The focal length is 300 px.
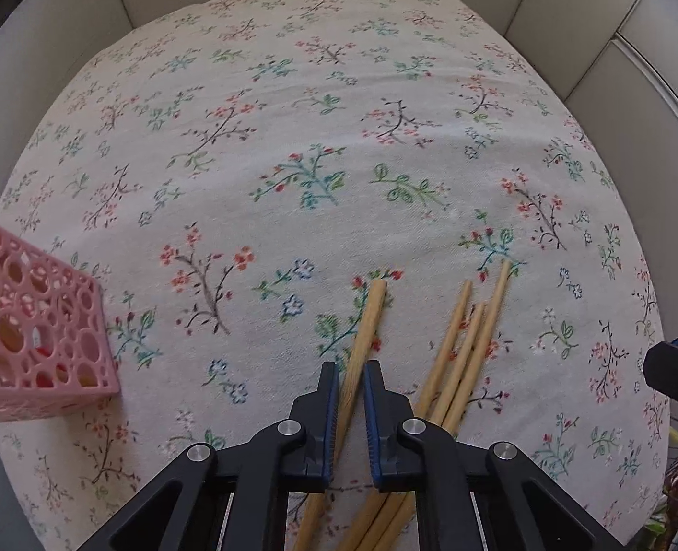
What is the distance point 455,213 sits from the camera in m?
0.153

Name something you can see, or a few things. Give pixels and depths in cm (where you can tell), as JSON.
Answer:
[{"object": "loose wooden chopsticks", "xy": [465, 356], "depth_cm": 12.7}, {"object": "floral tablecloth", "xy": [303, 126], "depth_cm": 17.2}, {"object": "pink perforated plastic basket", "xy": [34, 337]}]

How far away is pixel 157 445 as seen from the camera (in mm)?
111

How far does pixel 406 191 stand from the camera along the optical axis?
15.5cm

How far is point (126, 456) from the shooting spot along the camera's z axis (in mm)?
106

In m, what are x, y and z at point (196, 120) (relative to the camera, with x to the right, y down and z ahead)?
(-0.103, -0.113, 0.175)

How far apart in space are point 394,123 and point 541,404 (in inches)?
7.57

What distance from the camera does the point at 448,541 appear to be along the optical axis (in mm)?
36

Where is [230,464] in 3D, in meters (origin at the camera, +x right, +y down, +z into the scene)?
(-0.029, 0.049, 0.063)

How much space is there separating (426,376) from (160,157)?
21.0cm

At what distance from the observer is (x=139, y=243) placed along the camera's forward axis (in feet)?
0.464

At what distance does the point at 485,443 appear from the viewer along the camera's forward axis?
0.118 meters

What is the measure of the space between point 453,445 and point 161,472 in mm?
77

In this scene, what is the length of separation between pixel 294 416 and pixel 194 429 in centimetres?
6.9

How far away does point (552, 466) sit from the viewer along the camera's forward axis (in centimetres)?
11.2

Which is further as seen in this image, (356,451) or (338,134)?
(338,134)

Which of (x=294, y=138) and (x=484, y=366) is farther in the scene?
(x=294, y=138)
